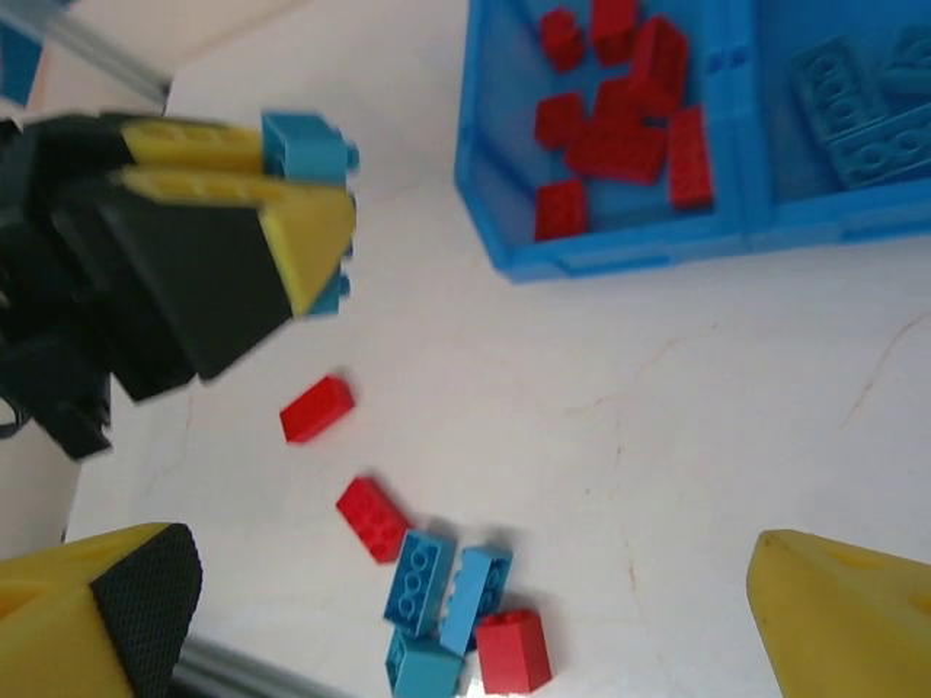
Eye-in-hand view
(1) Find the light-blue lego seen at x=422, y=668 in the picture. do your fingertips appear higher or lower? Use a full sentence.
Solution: In the picture, the fingertips appear higher than the light-blue lego seen at x=422, y=668.
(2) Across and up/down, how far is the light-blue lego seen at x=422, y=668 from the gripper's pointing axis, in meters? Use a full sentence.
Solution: Aligning the claw with the light-blue lego seen at x=422, y=668 in gripper coordinates takes 0.029 m left and 0.277 m down.
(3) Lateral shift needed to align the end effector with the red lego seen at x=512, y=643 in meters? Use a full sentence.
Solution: To line the gripper up with the red lego seen at x=512, y=643, it needs to move 0.027 m right.
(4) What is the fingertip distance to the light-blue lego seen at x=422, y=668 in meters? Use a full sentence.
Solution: The distance from the fingertips to the light-blue lego seen at x=422, y=668 is 0.324 m.
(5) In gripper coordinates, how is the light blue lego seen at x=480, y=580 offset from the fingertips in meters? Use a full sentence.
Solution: Relative to the jaws and in their own frame, the light blue lego seen at x=480, y=580 is 0.008 m right, 0.220 m down and 0.186 m forward.
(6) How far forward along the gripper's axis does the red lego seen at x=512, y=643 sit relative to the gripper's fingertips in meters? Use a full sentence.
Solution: Depth-wise, along the approach, the red lego seen at x=512, y=643 lies in front of the fingers by 0.155 m.
